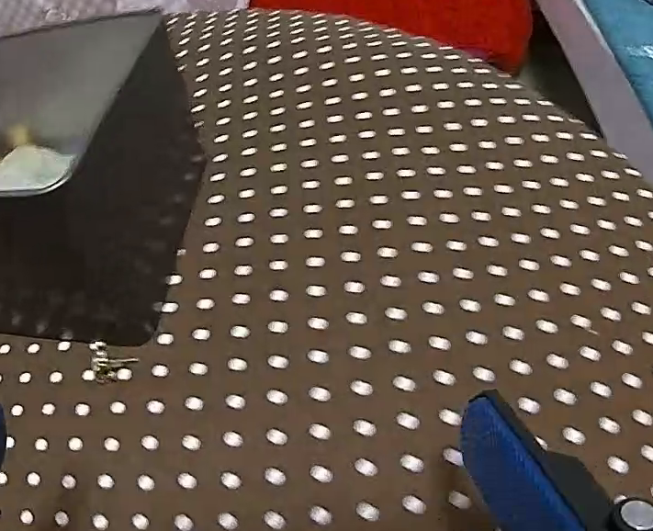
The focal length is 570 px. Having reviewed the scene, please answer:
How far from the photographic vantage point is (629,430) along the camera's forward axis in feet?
0.471

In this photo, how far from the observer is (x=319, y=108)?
0.784ft

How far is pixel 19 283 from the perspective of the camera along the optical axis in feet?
0.486

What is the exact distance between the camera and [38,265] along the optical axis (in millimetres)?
140

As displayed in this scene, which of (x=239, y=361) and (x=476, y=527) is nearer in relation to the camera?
(x=476, y=527)

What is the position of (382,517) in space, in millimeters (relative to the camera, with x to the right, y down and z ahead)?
(16, 64, 135)

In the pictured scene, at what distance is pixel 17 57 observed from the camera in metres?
0.188

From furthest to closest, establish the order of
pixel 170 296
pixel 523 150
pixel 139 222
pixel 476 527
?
pixel 523 150 > pixel 170 296 > pixel 139 222 > pixel 476 527

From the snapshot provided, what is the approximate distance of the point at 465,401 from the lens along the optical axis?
0.154m

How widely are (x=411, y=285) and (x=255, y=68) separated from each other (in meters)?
0.144

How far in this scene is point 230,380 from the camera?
16.3 centimetres

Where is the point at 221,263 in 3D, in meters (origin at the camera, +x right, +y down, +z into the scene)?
(-0.035, -0.001, 0.191)

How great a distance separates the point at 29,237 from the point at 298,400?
86 millimetres

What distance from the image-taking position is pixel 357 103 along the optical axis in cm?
23.9

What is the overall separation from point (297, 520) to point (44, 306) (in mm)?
97

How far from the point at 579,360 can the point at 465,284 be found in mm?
45

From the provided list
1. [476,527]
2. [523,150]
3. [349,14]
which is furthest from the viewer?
[349,14]

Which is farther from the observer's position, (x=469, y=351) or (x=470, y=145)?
(x=470, y=145)

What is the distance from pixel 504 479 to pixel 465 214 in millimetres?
116

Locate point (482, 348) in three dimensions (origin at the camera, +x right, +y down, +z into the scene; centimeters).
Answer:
(4.7, 2.5, 16.5)

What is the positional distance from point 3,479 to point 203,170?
0.138 meters

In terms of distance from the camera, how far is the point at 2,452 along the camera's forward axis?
100mm

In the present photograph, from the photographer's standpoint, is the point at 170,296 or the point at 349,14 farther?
the point at 349,14
